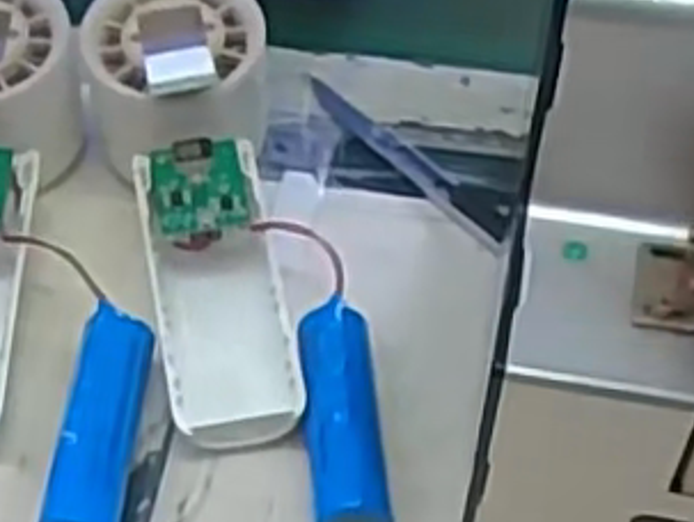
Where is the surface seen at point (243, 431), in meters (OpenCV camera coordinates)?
(-0.029, 0.048, 0.387)

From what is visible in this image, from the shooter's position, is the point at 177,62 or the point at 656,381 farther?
the point at 177,62

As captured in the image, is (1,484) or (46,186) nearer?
(1,484)

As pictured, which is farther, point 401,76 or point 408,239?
point 401,76

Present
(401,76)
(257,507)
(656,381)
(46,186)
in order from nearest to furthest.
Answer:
(656,381) → (257,507) → (46,186) → (401,76)

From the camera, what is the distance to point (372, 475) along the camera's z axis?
37.1 cm

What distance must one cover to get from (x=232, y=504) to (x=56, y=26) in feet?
0.539

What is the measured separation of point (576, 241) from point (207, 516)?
5.02 inches

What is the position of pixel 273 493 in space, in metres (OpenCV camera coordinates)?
(-0.021, 0.066, 0.388)

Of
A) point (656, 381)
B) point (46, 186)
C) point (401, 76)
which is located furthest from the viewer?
point (401, 76)

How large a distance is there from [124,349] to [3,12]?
119mm

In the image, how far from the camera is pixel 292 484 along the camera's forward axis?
1.279ft

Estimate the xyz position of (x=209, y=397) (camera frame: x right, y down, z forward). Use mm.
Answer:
(-39, 39, 391)

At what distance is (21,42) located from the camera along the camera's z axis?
434 millimetres

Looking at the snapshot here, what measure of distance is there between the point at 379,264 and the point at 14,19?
0.452ft

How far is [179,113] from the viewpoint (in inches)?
16.81

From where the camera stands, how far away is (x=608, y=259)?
341mm

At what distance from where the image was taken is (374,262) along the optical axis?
0.452 metres

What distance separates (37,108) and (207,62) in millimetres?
60

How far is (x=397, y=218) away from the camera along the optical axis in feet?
1.516

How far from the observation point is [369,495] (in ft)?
1.203

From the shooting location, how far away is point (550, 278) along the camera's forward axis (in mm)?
337

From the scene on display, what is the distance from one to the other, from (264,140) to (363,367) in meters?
0.114
